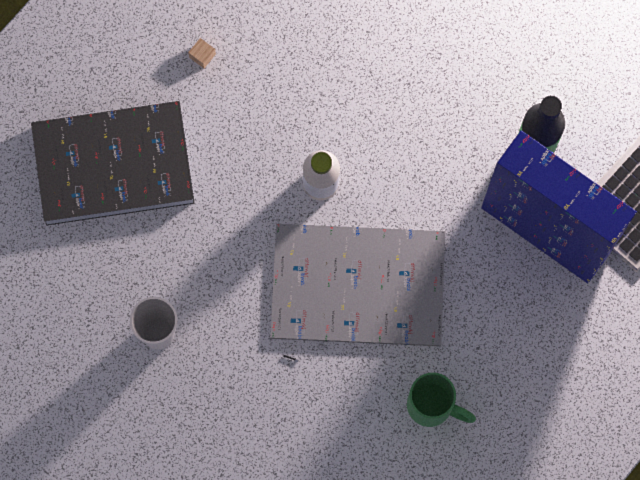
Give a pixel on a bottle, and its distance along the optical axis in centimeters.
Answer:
(545, 122), 323.4 centimeters

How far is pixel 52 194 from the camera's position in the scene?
11.084 ft

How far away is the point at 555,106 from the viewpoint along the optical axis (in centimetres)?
320.2

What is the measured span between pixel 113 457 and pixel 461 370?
516 mm

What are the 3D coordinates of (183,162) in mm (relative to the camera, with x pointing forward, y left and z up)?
(3390, 199, 113)

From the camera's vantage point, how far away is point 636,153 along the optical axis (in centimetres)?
341.0

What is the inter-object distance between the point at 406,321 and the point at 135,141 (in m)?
0.47

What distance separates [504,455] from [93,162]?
2.400ft

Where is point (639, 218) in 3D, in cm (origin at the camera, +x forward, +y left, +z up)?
(339.0, -46.6, 3.1)

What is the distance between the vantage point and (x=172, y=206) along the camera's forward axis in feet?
11.17

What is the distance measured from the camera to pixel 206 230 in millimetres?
3399

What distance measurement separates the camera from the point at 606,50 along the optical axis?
3460mm

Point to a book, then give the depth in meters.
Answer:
(112, 163), 3.389 meters

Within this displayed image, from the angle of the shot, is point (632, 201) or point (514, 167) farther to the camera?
point (632, 201)

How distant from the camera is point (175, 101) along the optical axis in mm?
3410

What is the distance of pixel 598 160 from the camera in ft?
11.24

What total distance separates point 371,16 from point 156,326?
56.5 centimetres

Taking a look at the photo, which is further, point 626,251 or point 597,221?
point 626,251
